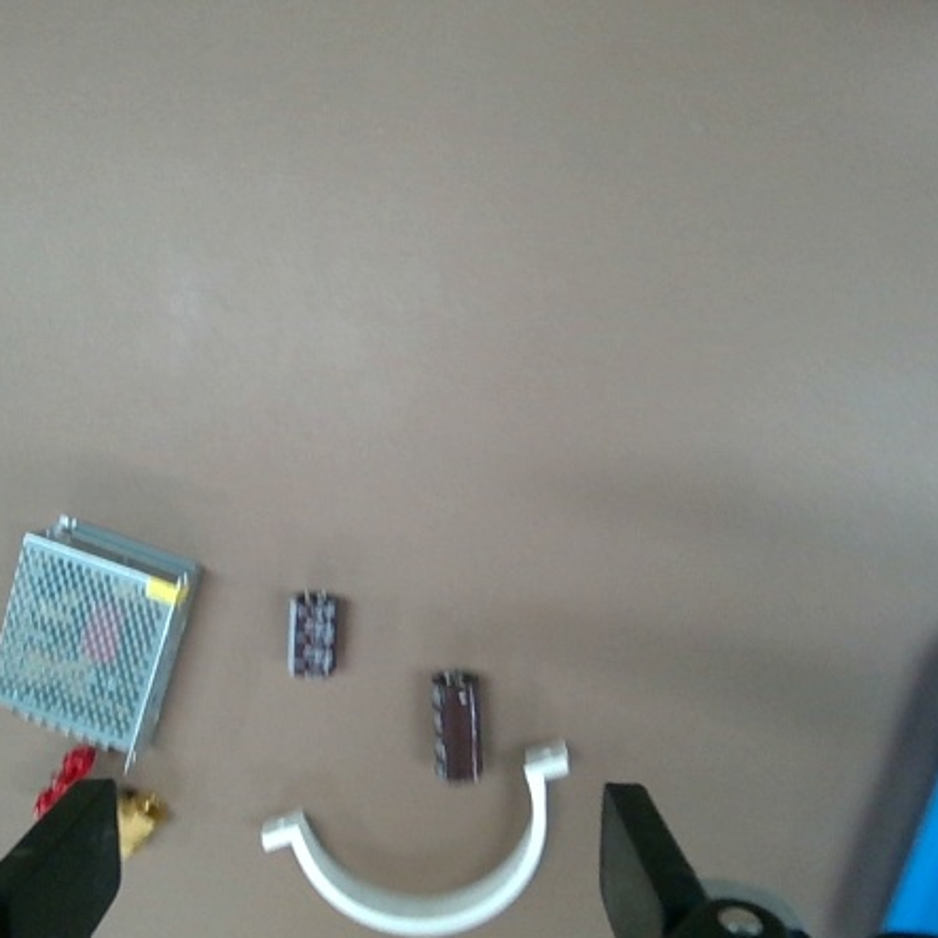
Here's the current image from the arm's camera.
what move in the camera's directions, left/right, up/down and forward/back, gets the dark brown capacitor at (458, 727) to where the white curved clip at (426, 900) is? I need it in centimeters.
1.8 cm to the left / 12.3 cm down / 3.9 cm forward

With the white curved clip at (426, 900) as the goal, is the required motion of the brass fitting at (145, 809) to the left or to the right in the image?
right

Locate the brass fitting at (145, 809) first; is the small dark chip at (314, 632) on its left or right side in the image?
right

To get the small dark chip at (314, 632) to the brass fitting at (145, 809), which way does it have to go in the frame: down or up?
down

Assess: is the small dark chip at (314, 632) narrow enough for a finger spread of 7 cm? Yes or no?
yes

